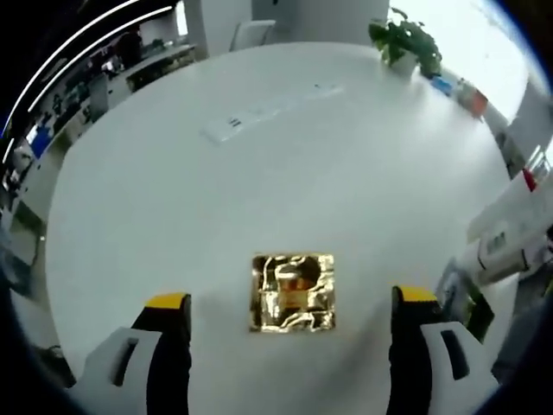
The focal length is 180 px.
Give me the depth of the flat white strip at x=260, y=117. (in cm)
24.6 cm
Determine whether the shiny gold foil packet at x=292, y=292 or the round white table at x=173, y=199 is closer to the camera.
The shiny gold foil packet
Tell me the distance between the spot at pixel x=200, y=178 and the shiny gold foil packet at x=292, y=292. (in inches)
5.8 in
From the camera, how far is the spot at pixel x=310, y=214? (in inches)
6.4 in
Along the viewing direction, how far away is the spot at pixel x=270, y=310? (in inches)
4.7 in
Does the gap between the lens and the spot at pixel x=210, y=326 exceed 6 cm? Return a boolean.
True
